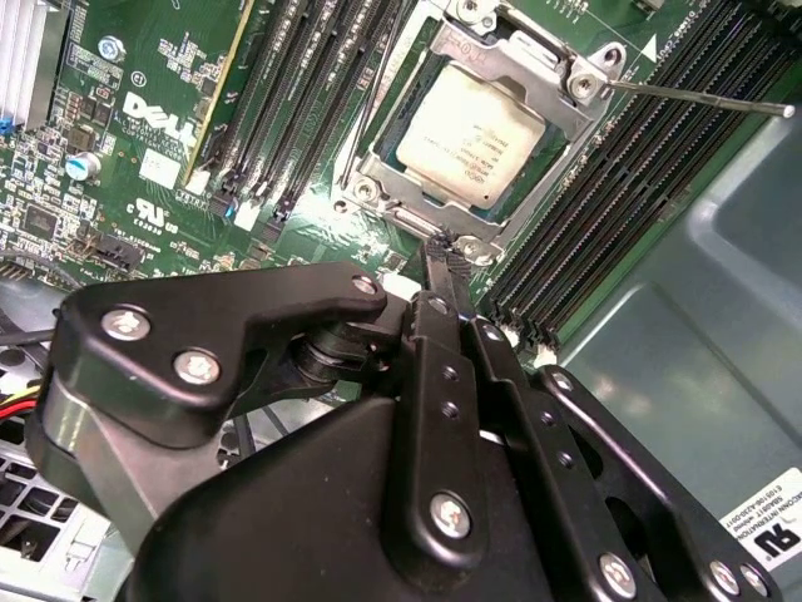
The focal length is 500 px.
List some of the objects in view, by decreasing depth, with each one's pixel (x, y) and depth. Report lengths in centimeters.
black RAM slot: [306, 166], 18.5 cm
green computer motherboard: [178, 137], 18.2 cm
silver capacitor: [83, 166], 17.8 cm
metal CPU socket bracket: [565, 88], 17.0 cm
black RAM slot: [332, 72], 16.8 cm
black RAM slot: [315, 43], 16.3 cm
black RAM slot: [275, 47], 16.3 cm

